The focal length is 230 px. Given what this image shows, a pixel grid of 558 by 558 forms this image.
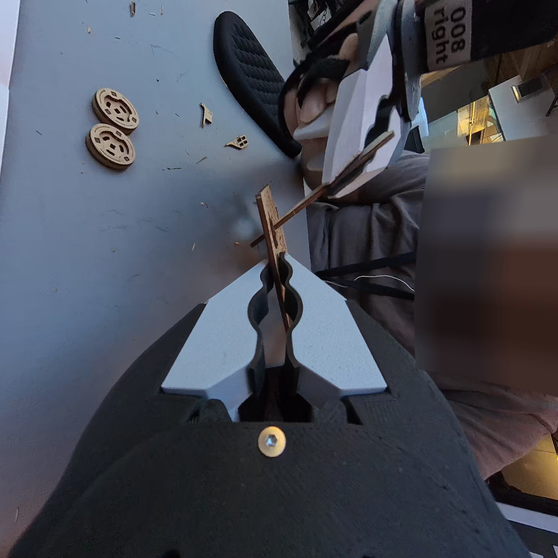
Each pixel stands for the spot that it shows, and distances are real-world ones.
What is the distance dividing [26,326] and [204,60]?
0.30 meters

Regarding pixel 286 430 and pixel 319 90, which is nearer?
pixel 286 430

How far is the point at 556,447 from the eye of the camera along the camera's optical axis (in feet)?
11.10

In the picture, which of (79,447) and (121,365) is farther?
(121,365)

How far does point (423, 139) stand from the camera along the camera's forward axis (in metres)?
4.46

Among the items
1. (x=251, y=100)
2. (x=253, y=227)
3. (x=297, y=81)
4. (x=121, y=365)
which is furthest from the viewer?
(x=251, y=100)

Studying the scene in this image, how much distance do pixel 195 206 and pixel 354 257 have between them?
11.14 inches

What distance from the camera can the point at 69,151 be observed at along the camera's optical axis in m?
0.14

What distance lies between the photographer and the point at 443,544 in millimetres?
38

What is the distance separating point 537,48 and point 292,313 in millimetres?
6203

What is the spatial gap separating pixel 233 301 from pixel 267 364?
6.89 inches

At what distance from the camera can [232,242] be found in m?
0.24

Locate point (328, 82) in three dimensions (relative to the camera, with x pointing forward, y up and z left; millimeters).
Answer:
(158, 132, -33)

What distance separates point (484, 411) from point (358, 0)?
2.977 ft

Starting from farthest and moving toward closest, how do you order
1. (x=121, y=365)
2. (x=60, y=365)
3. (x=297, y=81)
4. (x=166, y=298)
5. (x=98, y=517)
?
(x=297, y=81) > (x=166, y=298) > (x=121, y=365) > (x=60, y=365) > (x=98, y=517)

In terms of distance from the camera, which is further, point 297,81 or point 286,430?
point 297,81

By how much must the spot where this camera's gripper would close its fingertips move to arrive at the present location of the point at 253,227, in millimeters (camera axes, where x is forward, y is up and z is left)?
(123, 46, 30)

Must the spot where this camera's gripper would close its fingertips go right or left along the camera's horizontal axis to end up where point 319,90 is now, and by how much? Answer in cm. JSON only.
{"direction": "right", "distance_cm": 2.8}

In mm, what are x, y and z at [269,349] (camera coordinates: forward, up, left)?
(258, -78, 10)

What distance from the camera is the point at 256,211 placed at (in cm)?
28.7

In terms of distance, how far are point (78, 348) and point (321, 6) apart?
405.3 cm

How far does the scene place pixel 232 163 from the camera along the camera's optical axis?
0.866 feet

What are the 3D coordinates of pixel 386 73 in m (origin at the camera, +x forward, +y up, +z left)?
(0.148, 0.130, -0.068)

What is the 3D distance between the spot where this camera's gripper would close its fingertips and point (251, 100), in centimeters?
25.9

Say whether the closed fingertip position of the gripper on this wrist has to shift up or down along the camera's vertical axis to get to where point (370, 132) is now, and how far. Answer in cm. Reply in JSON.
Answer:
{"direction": "up", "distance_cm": 8.7}

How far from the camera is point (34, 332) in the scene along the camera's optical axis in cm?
11.5

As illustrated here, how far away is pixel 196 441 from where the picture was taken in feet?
0.17
